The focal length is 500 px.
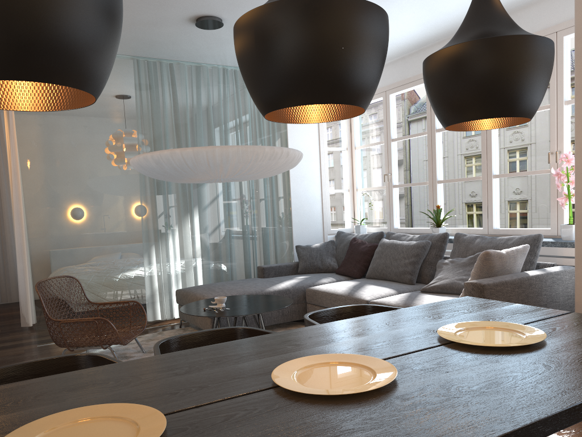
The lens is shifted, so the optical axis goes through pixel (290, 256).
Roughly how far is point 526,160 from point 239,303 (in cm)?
6216

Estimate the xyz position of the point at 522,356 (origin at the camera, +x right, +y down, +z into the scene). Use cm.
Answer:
(70, 30, 153)

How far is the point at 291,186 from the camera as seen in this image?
19.9 feet

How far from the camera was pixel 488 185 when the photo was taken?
4.74m

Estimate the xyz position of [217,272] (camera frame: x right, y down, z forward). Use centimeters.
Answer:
(-82, 19, 565)

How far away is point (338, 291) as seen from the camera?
4489mm

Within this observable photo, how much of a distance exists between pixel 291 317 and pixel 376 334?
2.98 meters

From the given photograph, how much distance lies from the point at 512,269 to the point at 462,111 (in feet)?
6.96

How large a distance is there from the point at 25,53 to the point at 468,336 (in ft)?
5.10

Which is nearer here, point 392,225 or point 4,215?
point 392,225

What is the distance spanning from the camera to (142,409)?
1.23 metres

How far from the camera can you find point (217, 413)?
47.9 inches

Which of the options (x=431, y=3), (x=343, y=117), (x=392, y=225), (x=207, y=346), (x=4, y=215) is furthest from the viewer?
(x=4, y=215)

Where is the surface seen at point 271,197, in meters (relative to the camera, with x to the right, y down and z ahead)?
(-0.23, -0.70, 5.94)

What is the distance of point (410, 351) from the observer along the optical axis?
5.40ft

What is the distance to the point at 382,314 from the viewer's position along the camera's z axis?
7.26 feet

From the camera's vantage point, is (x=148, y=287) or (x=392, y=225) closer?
(x=148, y=287)

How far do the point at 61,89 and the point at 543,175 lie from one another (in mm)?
63465

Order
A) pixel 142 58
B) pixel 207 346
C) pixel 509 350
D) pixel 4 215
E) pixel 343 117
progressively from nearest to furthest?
pixel 343 117 < pixel 509 350 < pixel 207 346 < pixel 142 58 < pixel 4 215

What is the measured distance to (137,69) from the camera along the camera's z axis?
16.7 feet

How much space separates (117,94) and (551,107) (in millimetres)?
3995

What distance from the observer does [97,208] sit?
16.3 ft

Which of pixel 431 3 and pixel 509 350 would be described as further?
pixel 431 3
